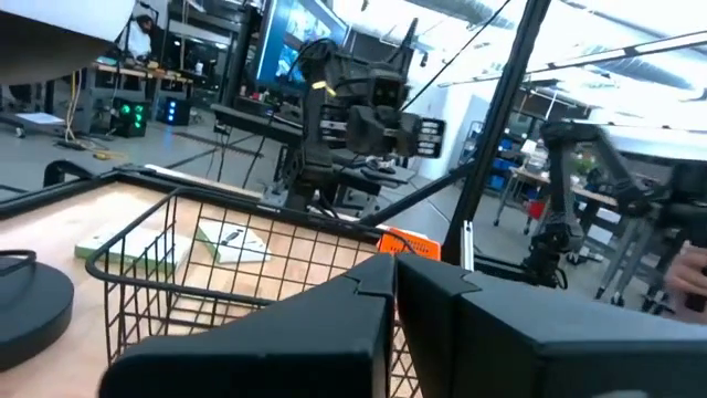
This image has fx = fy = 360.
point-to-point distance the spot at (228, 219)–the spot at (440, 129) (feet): 1.4
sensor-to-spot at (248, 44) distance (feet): 4.3
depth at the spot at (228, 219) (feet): 2.2
